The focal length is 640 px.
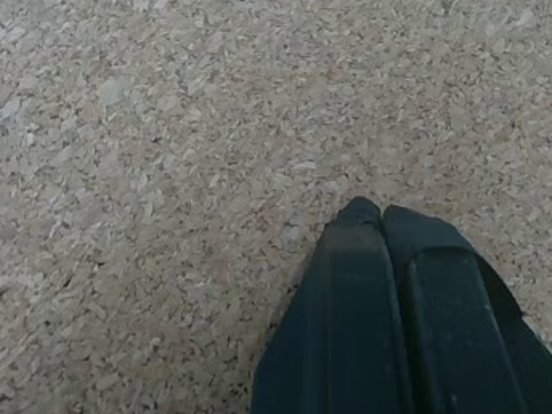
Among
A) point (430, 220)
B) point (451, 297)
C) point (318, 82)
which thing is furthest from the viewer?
point (318, 82)

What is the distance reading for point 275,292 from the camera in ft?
0.337

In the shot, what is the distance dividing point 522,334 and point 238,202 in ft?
0.175

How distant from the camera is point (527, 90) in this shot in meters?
0.118

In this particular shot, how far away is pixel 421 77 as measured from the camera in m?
0.120

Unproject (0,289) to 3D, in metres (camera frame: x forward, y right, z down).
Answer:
(0.104, -0.044, 0.013)

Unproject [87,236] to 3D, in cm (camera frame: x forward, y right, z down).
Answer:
(10.8, -3.1, 0.5)

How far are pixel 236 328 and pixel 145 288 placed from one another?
0.053ft

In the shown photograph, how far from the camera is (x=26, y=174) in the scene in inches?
4.47

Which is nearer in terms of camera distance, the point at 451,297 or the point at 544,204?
the point at 451,297

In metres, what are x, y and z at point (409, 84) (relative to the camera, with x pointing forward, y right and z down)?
(0.120, 0.026, -0.024)

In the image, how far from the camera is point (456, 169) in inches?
4.38

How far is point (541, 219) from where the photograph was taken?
0.349 feet

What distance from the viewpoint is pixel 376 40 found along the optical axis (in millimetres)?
124

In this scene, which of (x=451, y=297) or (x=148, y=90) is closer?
(x=451, y=297)

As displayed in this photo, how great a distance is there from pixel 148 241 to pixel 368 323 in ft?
0.164

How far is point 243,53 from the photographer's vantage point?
0.124 m

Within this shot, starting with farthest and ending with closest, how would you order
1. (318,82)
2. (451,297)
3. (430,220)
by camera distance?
(318,82) > (430,220) > (451,297)

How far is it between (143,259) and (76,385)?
2.1cm

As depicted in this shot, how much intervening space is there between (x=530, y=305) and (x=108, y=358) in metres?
0.067

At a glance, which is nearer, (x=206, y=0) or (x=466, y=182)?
(x=466, y=182)

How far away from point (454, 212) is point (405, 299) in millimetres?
39

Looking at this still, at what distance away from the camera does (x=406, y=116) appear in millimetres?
116
